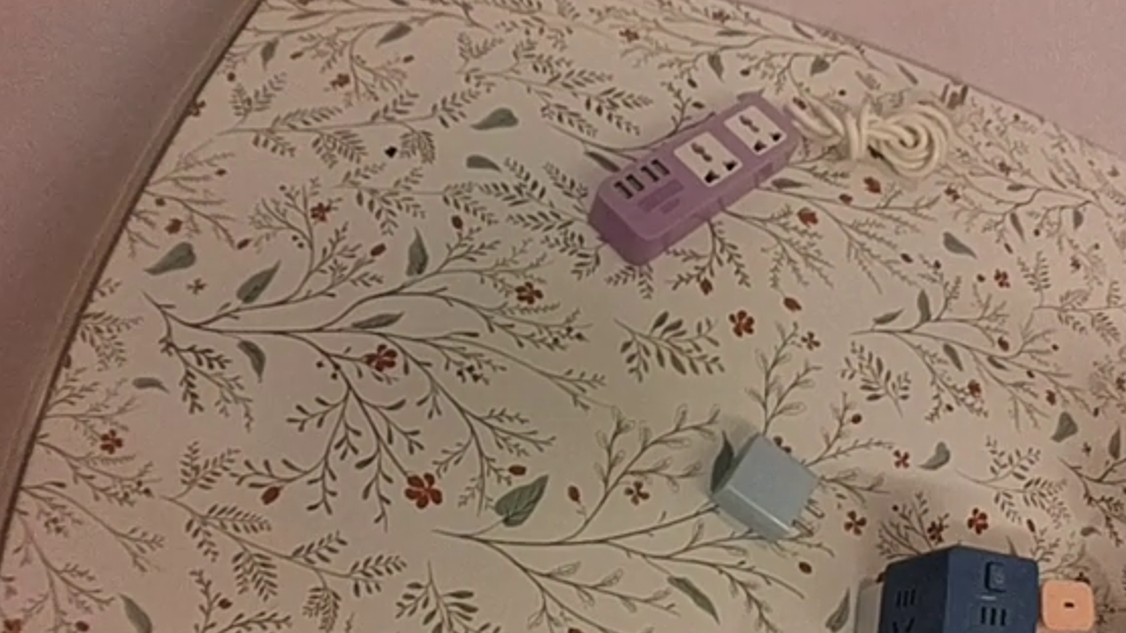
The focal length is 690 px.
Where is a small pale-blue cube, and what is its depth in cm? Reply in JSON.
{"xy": [765, 485], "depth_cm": 34.4}
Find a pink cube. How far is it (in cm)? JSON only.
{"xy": [1066, 619], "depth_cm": 30.2}
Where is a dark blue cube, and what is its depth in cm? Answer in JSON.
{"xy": [958, 611], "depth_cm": 27.6}
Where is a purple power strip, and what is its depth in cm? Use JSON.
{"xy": [694, 181], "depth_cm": 41.2}
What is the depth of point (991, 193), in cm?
52.8
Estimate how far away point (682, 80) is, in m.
0.493
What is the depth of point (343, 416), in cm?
33.6
